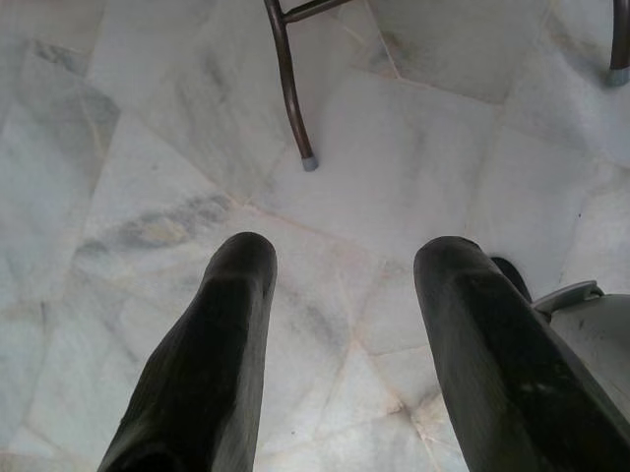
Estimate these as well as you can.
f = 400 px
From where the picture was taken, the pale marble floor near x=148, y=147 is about 30.3 inches away.
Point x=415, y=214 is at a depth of 24.4 inches.
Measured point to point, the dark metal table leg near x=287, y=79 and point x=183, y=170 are 11.0 inches apart.
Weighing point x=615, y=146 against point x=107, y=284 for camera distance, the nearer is point x=615, y=146.
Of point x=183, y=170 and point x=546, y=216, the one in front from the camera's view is point x=546, y=216.
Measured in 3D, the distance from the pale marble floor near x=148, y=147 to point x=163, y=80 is 5.2 inches.
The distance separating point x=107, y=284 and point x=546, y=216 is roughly 30.2 inches.
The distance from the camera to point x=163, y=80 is 30.2 inches.
